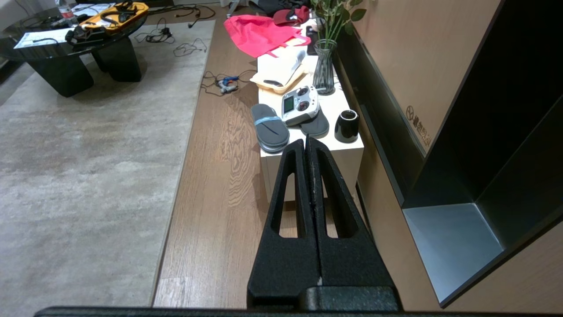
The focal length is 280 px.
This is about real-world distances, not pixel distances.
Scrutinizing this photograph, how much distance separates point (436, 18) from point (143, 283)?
1.313 metres

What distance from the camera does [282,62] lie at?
1331mm

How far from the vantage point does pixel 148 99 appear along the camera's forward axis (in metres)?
1.954

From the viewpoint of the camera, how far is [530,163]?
28.37 inches

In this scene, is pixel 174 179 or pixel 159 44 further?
pixel 159 44

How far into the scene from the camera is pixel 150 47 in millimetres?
2457

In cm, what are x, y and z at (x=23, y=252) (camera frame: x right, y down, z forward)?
(-112.9, 42.1, 122.7)

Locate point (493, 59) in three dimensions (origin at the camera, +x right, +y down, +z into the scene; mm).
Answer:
(439, -200, 576)

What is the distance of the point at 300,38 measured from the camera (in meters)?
1.592

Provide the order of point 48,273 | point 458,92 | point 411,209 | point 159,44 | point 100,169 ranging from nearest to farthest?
point 458,92 < point 411,209 < point 48,273 < point 100,169 < point 159,44

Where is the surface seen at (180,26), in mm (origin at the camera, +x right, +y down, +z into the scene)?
(-972, -1264, 2737)

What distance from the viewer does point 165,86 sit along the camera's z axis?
2.046 metres

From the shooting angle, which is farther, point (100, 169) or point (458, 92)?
point (100, 169)

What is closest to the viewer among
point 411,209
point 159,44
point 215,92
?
point 411,209

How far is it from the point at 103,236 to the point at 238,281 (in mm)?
665

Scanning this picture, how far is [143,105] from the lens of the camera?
1910 mm

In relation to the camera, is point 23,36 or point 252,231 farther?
point 23,36

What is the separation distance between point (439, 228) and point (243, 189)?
87.8 centimetres

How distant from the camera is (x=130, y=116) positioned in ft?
6.015

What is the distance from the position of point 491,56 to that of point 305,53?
932mm

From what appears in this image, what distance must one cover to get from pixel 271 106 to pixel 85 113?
144.0 centimetres

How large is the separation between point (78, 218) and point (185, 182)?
0.518 m

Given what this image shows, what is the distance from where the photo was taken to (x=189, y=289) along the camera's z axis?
1091mm
